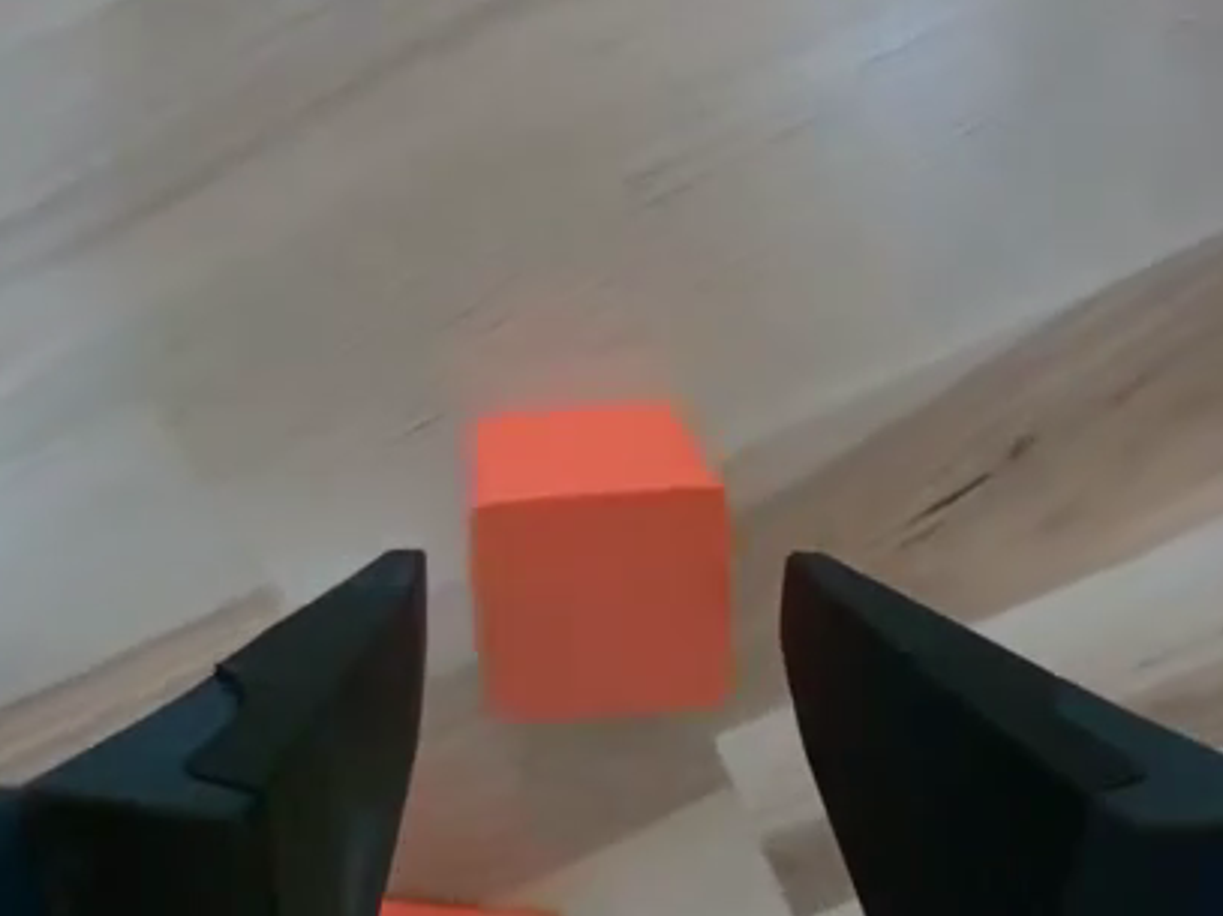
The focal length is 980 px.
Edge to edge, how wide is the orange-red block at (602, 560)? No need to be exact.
3 centimetres
